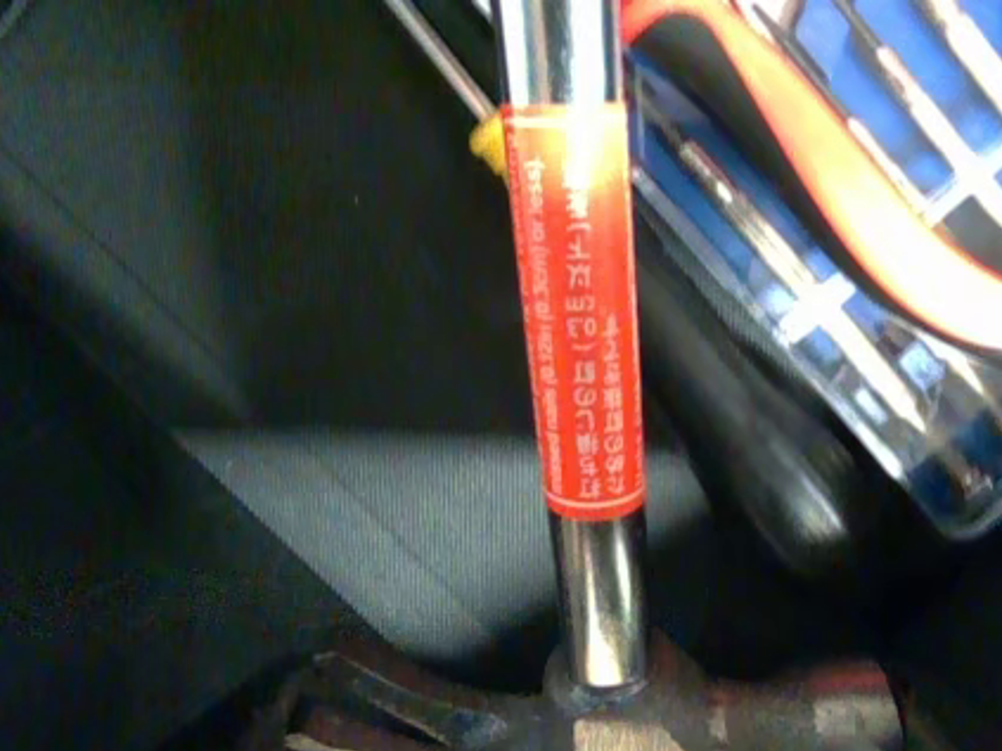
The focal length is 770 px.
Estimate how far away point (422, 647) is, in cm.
15.0
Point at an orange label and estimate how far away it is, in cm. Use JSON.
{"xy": [569, 157], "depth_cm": 5.8}
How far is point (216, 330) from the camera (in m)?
0.13
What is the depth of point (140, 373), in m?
0.14
